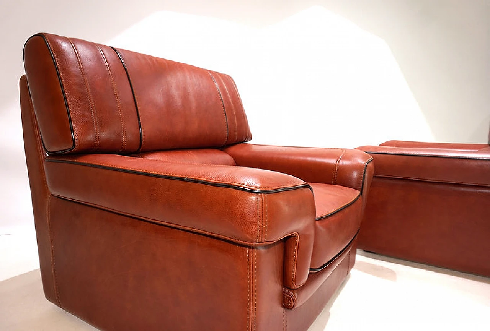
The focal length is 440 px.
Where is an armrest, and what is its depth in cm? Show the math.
Location: (197, 201)
Opposite edges: (44, 166), (313, 226)
Apparent size = √((313 − 44)² + (226 − 166)²) = 276 px
True size ≈ 65.4 cm
Depth = focal length × true size ÷ apparent size = 440 × 65.4 ÷ 276 = 104.3 cm
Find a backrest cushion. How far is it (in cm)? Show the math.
Location: (128, 100)
Opposite edges: (28, 82), (247, 122)
Apparent size = √((247 − 28)² + (122 − 82)²) = 223 px
True size ≈ 71.5 cm
Depth = focal length × true size ÷ apparent size = 440 × 71.5 ÷ 223 = 141.1 cm
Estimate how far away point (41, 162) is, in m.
1.362
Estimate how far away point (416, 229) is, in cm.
185.8
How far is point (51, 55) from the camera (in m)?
1.251
